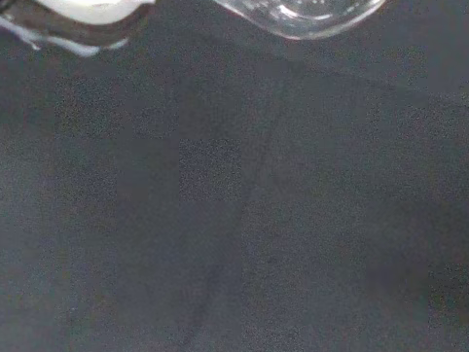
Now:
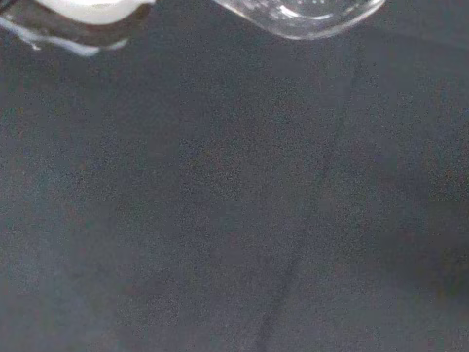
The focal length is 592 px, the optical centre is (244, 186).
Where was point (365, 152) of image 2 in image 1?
[281, 185]
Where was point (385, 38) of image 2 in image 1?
[309, 72]
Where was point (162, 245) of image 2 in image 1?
[75, 281]
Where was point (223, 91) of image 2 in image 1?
[147, 124]
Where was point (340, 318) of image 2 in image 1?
[244, 351]
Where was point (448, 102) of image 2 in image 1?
[363, 136]
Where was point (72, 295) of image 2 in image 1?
out of view
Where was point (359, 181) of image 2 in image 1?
[273, 214]
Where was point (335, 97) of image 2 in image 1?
[256, 131]
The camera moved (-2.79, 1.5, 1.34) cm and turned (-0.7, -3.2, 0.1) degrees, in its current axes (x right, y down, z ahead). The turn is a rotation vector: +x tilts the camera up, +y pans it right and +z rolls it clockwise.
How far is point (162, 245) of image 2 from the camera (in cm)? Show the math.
In image 1: (75, 281)
Lens distortion: small
With the camera's turn undone = (75, 281) rotated by (0.7, 3.2, -0.1) degrees = (111, 273)
Shift in x = 111 - 162 = -51 px
Pixels from centre = 111 - 244 = -133 px
Depth = (focal length * move right - pixels from centre * move ahead) / shift = (592 * (-2.79) - (-133) * 1.34) / (-51) = (-1651.68 - (-178.22)) / (-51) = -1473.46 / (-51) = 28.9 cm
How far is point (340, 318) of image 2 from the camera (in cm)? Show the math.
In image 1: (244, 351)
Lens distortion: small
With the camera's turn undone = (244, 351) rotated by (0.7, 3.2, -0.1) degrees = (277, 343)
Shift in x = 277 - 340 = -63 px
Pixels from centre = 277 - 244 = 33 px
Depth = (focal length * move right - pixels from centre * move ahead) / shift = (592 * (-2.79) - 33 * 1.34) / (-63) = (-1651.68 - 44.22) / (-63) = -1695.9 / (-63) = 26.9 cm
